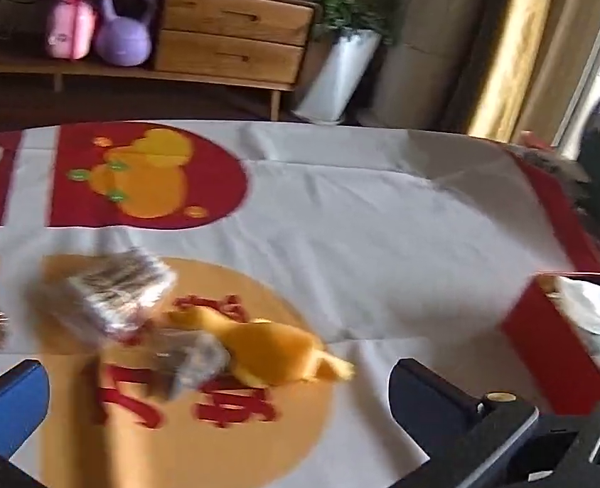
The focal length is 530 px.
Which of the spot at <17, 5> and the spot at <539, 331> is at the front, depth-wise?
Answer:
the spot at <539, 331>
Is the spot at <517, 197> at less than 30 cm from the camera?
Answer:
nope
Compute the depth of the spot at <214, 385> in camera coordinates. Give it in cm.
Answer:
35.6 cm
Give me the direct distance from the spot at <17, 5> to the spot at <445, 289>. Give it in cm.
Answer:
179.6 cm
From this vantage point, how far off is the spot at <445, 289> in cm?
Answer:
53.0 cm
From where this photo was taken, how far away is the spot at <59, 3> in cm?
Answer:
144.4 cm
